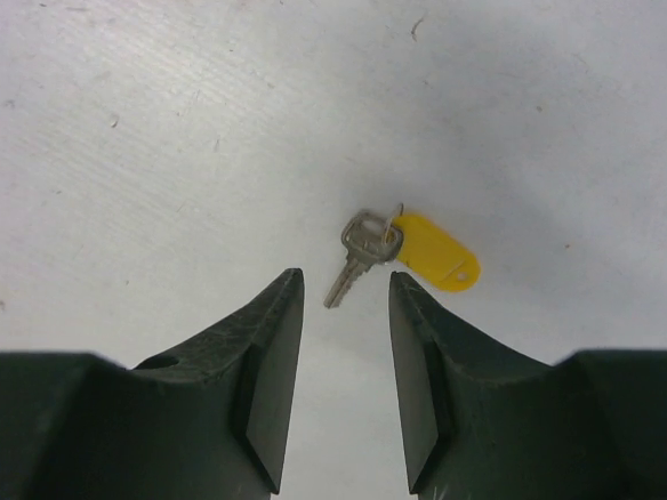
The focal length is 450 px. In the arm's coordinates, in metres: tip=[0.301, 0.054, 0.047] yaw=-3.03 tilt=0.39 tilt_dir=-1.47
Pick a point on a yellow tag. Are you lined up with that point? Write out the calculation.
Yellow tag: pixel (439, 255)
Where the gripper would land: (347, 222)
Offset right in the image ≈ 0.040 m
Offset up in the image ≈ -0.015 m
Image right, in the arm's axes = (cos(yaw), sin(yaw)) = (cos(-3.03), sin(-3.03)) = (-0.994, -0.111)
Image up, in the arm's axes = (-sin(yaw), cos(yaw)) = (0.111, -0.994)
Move = offset right × image right + offset up × image up = 0.040 × (-0.994, -0.111) + (-0.015) × (0.111, -0.994) = (-0.041, 0.010) m
Goal = tip + move = (0.301, 0.054) + (-0.041, 0.010) = (0.260, 0.064) m
Distance to move = √((-0.041)² + 0.010²) = 0.042 m
Lined up (within 0.02 m)? 0.042 ≥ 0.02, so no
